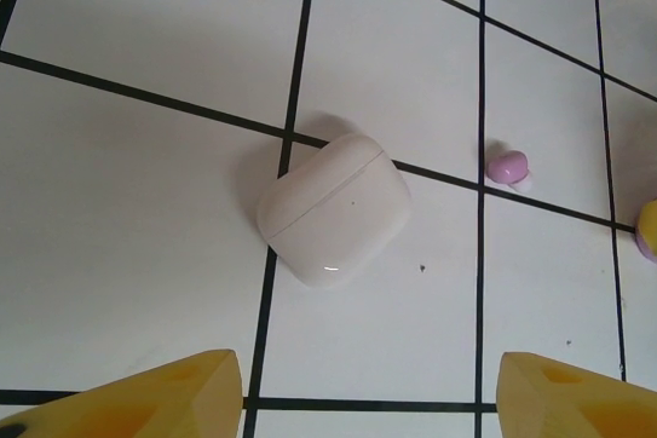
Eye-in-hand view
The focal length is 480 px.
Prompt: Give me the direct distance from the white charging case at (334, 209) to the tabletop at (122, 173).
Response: 7.3cm

